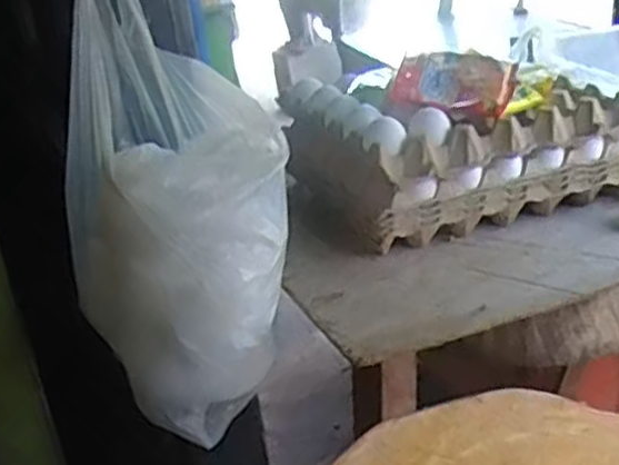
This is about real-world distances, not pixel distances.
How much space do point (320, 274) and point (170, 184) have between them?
0.199 metres

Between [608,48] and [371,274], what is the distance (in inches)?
27.62

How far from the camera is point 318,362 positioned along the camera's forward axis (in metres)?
2.005

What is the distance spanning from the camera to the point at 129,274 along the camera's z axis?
2.314 ft

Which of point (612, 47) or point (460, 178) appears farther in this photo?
point (612, 47)

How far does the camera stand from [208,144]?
2.468 ft

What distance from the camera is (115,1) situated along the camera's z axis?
0.774 m

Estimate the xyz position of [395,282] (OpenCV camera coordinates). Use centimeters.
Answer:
(7.7, 4.5, 72.3)

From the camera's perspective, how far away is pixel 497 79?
31.93 inches

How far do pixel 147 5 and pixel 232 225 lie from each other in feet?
0.907

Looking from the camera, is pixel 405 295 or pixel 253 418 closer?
pixel 405 295

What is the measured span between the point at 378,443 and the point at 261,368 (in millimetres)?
158

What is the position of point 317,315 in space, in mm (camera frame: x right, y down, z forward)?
(7, 70, 684)

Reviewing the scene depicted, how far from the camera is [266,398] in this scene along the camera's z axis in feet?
6.413

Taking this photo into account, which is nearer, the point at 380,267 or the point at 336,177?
the point at 380,267

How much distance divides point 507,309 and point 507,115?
8.71 inches

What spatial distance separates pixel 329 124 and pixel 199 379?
0.306 meters

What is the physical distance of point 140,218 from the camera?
26.34 inches

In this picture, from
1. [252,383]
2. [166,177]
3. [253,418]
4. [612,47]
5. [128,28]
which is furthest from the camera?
[612,47]

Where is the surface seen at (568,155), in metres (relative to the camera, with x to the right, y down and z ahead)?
(0.259, -0.077, 0.795)

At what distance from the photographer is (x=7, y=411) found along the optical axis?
3.291ft

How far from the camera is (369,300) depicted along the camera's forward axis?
695 millimetres

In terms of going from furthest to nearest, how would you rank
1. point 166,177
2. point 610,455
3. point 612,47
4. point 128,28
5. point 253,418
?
point 612,47 > point 253,418 > point 128,28 > point 166,177 > point 610,455
